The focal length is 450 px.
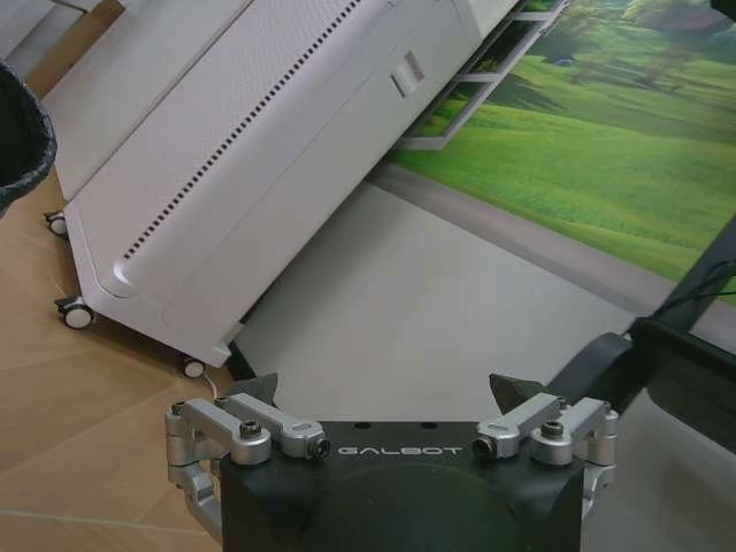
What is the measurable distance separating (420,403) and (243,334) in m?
0.629

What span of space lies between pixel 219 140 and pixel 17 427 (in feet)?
1.868

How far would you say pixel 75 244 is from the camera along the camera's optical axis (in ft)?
3.290

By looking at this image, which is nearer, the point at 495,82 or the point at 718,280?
the point at 718,280

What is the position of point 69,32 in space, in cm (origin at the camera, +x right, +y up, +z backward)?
(-156.1, 132.2, -237.7)

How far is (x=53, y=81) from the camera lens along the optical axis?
2366mm

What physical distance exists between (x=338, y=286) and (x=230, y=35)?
734mm

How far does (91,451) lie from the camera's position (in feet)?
2.011

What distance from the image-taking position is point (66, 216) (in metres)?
1.150

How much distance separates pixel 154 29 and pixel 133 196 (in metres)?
1.112

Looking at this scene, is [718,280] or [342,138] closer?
[718,280]

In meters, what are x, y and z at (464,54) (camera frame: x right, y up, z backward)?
(0.236, 0.526, -1.040)

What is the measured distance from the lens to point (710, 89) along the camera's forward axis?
3.008ft

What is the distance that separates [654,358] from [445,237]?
0.628 metres

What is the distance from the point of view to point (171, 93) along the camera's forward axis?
47.68 inches

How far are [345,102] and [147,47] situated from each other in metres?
1.116

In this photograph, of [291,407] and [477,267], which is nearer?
[477,267]

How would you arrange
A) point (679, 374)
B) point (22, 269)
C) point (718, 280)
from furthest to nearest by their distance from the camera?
point (22, 269) → point (718, 280) → point (679, 374)

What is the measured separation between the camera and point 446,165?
1.223 m

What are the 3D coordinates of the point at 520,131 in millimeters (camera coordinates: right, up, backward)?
(401, 379, -1141)

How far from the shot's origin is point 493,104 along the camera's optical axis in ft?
4.082

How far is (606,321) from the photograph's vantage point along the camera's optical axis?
80.2 cm

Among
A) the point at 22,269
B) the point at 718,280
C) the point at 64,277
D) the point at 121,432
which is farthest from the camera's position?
the point at 64,277
